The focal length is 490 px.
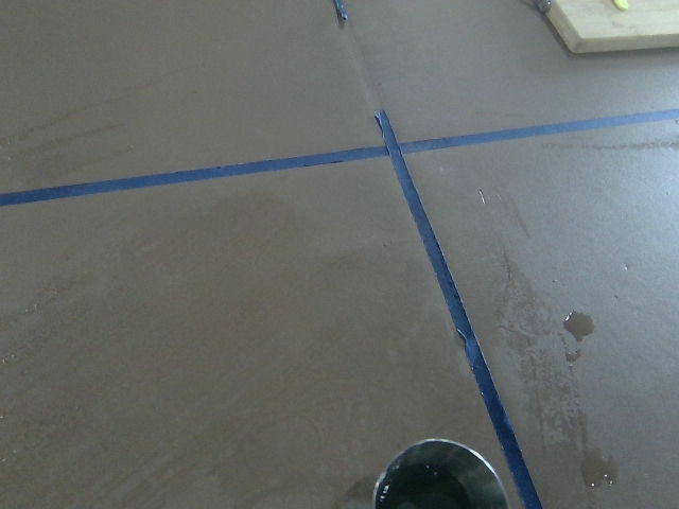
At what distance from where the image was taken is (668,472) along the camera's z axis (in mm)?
295

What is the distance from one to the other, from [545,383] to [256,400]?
18.1cm

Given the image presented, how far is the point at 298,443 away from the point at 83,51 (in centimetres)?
34.9

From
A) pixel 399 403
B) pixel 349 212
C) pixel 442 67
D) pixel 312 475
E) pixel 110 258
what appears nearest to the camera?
pixel 312 475

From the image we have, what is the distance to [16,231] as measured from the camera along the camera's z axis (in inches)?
12.50

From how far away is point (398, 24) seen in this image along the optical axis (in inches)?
18.13

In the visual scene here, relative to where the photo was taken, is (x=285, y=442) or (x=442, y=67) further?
(x=442, y=67)

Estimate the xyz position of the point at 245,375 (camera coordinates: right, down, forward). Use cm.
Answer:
(-5.6, 7.0, 29.2)

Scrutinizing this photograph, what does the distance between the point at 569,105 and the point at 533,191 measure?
0.111 m

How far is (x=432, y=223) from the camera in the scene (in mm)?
360

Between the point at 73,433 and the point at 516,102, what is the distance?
41.1cm

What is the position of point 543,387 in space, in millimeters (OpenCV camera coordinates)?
(128, 82, 311)

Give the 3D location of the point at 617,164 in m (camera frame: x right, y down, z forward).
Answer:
(0.231, -0.077, 0.410)

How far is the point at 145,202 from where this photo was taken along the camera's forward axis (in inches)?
13.35

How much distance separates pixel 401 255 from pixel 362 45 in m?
0.213

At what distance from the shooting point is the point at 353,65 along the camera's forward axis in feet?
1.402

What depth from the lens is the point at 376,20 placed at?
0.459m

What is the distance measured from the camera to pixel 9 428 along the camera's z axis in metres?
0.264

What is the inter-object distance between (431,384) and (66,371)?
21.4cm

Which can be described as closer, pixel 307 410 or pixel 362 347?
pixel 307 410

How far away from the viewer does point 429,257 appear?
346 mm

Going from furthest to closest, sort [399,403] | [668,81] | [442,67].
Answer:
[668,81] > [442,67] > [399,403]

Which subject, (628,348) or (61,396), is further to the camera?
(628,348)
